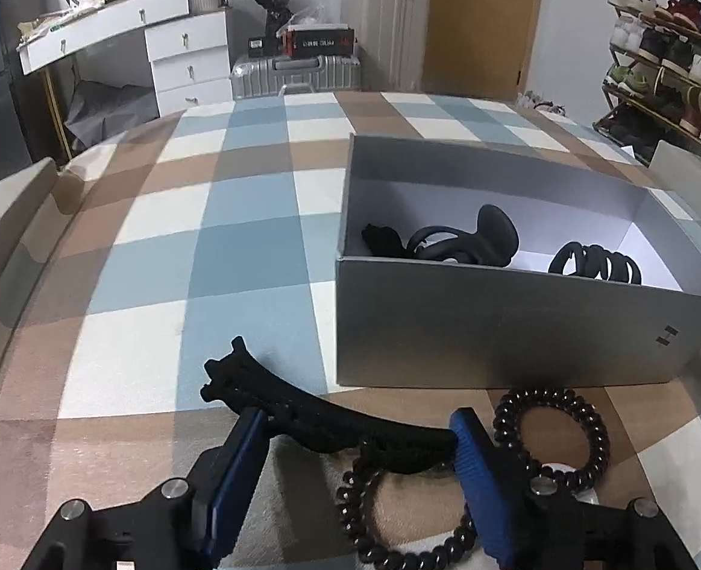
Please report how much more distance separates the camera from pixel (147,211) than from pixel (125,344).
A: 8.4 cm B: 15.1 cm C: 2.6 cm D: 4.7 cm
A
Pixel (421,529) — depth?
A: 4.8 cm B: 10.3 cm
B
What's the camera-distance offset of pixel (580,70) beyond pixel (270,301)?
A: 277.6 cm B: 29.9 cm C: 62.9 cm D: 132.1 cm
D
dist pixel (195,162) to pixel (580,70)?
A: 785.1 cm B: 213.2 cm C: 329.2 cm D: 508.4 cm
B
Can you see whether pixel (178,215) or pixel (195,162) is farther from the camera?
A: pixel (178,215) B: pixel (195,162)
B
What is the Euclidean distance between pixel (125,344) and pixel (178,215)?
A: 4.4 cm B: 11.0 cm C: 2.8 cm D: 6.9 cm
B
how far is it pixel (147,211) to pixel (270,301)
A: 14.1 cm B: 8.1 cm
A
